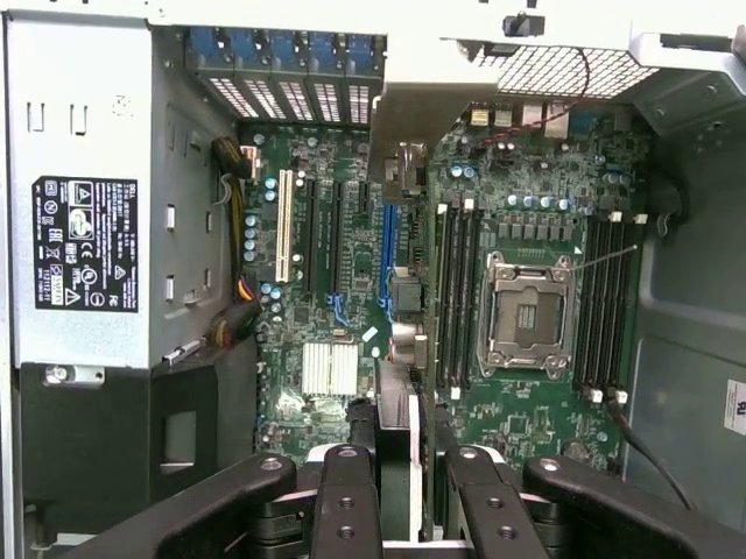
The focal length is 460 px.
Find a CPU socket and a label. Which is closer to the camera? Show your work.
CPU socket: at (527, 299), depth ≈ 37.0 cm
Label: at (84, 216), depth ≈ 21.9 cm
Compare the depths: 21.9 < 37.0
Answer: label
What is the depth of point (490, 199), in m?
0.36
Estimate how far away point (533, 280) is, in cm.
36.7
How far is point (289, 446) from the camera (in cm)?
37.8
